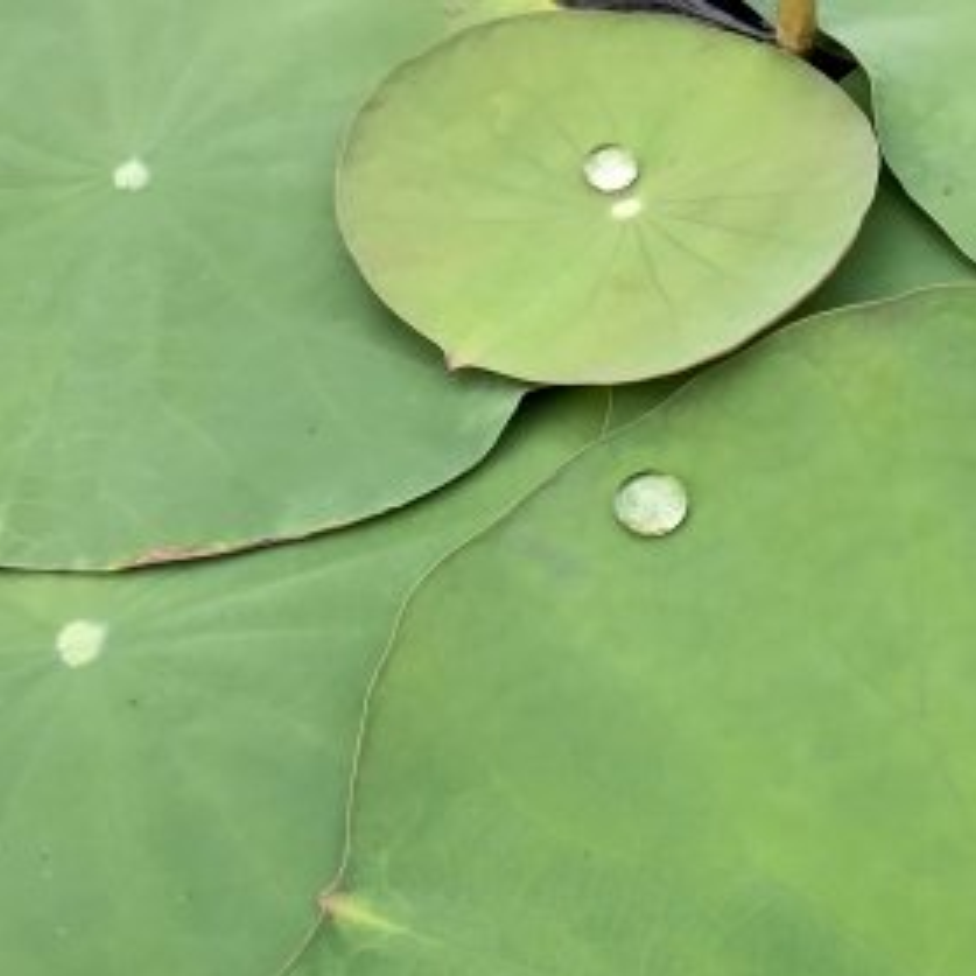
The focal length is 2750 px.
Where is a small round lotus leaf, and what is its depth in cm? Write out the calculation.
Pixel: (599, 190)
Edge pixels: (341, 211), (872, 176)
Size in the image = √((872 − 341)² + (211 − 176)²) = 532 px
Real size ≈ 12.1 cm
Depth = focal length × real size ÷ size in the image = 2750 × 12.1 ÷ 532 = 62.5 cm
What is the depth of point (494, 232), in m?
0.622
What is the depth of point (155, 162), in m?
0.651
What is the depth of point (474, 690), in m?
0.560
